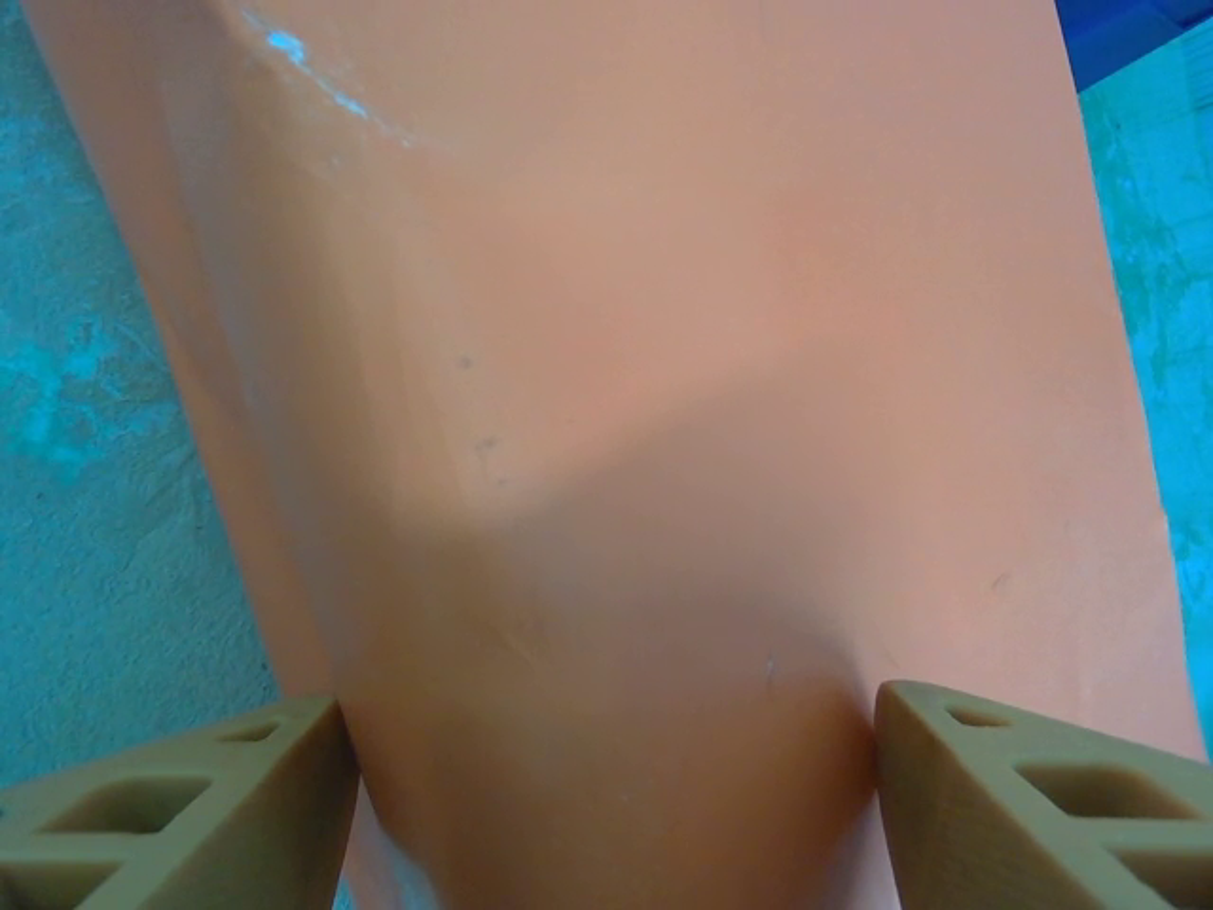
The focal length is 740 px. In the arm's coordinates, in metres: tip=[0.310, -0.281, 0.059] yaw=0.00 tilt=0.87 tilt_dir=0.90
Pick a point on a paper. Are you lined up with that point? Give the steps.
Paper: at (645, 380)
Going straight down, the gripper lands at: (605, 719)
Error right in the picture ≈ -0.005 m, ignoring height (the point only appears right of the landing spot because of the viewpoint)
Error up in the picture ≈ 0.041 m
Picture right, in the arm's axes = (cos(yaw), sin(yaw)) = (cos(0.00), sin(0.00)) = (1.000, 0.000)
Picture up, in the arm's axes = (-sin(yaw), cos(yaw)) = (0.000, 1.000)
Move = error right · picture right + error up · picture up = -0.005 · (1.000, 0.000) + 0.041 · (0.000, 1.000) = (-0.005, 0.041) m
Target = tip + move = (0.310, -0.281) + (-0.005, 0.041) = (0.305, -0.240) m
Distance to move = √((-0.005)² + 0.041²) = 0.041 m
Lined up (within 0.02 m)? 0.041 ≥ 0.02, so no
